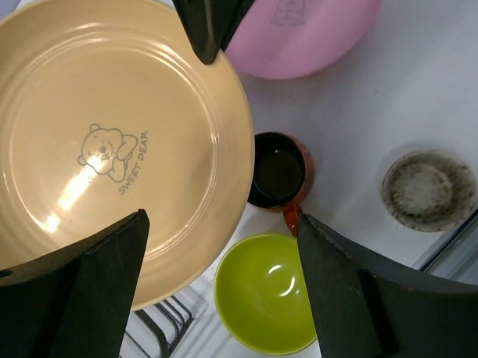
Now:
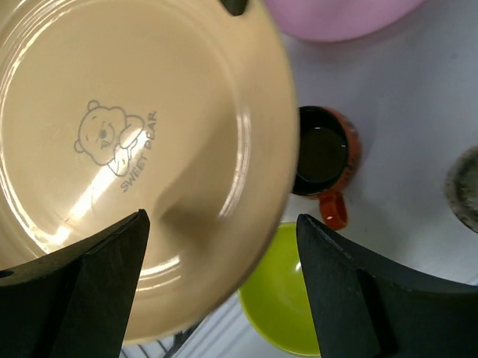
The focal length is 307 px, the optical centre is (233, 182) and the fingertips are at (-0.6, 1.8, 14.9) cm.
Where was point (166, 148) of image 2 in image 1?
[156, 159]
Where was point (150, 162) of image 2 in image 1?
[143, 170]
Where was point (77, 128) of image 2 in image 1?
[80, 145]
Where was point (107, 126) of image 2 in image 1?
[106, 143]
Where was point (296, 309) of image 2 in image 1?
[270, 314]
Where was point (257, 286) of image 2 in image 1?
[231, 295]
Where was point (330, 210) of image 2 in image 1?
[293, 220]
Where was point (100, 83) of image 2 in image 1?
[102, 113]
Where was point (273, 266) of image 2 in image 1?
[244, 277]
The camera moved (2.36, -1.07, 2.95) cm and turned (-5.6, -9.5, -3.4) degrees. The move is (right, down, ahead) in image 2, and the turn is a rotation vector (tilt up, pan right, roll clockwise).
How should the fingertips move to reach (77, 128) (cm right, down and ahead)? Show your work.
Match in image 1: (80, 145)
Lens distortion: small
Without the rotation = (80, 145) rotated by (5.6, 9.5, 3.4) degrees = (140, 110)
Parallax in x = 140 - 77 = 63 px
Pixels from centre = 140 - 233 = -93 px
Depth = (focal length × move right - pixels from centre × move ahead) / parallax = (307 × 2.36 - (-93) × 2.95) / 63 = (724.52 - (-274.35)) / 63 = 998.87 / 63 = 15.9 cm
Right of the camera = (x - centre x) × depth / focal length = (77 - 233) × 15.9 / 307 = -8.1 cm
Down from the camera = (y - centre y) × depth / focal length = (128 - 182) × 15.9 / 307 = -2.8 cm
Offset = (right, down, depth) - fingertips = (-8.1, -2.8, 15.9) - (-0.6, 1.8, 14.9) = (-7.5, -4.6, 1.0) cm
If I closed now, would that point be between the fingertips? no
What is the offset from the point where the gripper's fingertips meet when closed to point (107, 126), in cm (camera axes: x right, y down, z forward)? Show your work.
Match in image 1: (106, 143)
Lens distortion: small
Without the rotation = (106, 143) rotated by (5.6, 9.5, 3.4) degrees = (164, 109)
Parallax in x = 164 - 107 = 57 px
Pixels from centre = 164 - 233 = -69 px
Depth = (focal length × move right - pixels from centre × move ahead) / parallax = (307 × 2.36 - (-69) × 2.95) / 57 = (724.52 - (-203.55)) / 57 = 928.07 / 57 = 16.3 cm
Right of the camera = (x - centre x) × depth / focal length = (107 - 233) × 16.3 / 307 = -6.7 cm
Down from the camera = (y - centre y) × depth / focal length = (126 - 182) × 16.3 / 307 = -3.0 cm
Offset = (right, down, depth) - fingertips = (-6.7, -3.0, 16.3) - (-0.6, 1.8, 14.9) = (-6.1, -4.8, 1.4) cm
If I closed now, would that point be between the fingertips? no
